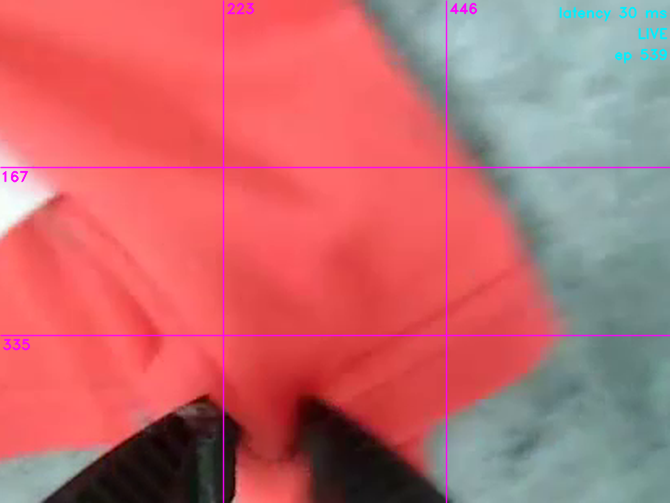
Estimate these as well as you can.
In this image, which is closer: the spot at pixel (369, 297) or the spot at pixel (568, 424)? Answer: the spot at pixel (369, 297)
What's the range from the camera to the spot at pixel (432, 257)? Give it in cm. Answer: 13.8 cm
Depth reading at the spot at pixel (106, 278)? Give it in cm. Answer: 14.1 cm
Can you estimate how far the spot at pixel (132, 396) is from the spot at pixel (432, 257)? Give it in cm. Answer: 7.2 cm
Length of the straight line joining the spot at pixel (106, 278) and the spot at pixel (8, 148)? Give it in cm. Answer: 3.0 cm
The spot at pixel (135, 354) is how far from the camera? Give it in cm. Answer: 14.7 cm
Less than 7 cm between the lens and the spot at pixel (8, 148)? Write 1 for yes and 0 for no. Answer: 0
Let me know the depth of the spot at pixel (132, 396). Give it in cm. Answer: 15.6 cm
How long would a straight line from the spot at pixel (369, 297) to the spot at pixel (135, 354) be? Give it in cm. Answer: 5.0 cm
